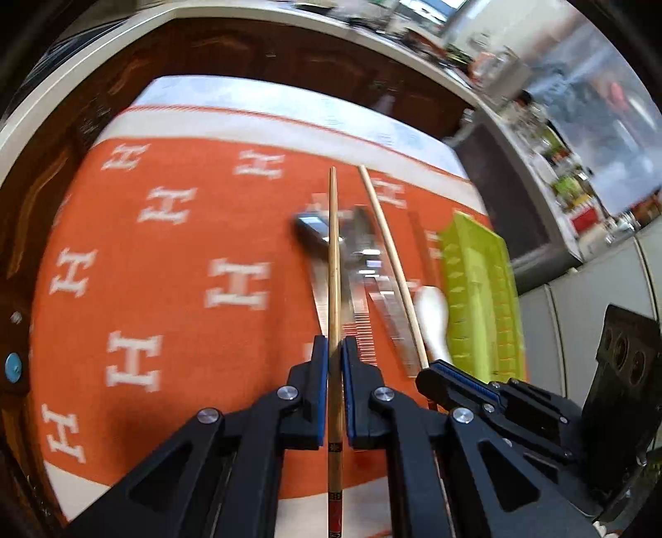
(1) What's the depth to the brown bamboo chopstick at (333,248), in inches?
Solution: Looks like 5.6 inches.
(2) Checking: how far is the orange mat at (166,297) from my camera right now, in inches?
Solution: Estimated at 6.9 inches.
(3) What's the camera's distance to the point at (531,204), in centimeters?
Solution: Roughly 55.3 centimeters.
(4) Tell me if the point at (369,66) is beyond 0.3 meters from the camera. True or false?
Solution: True
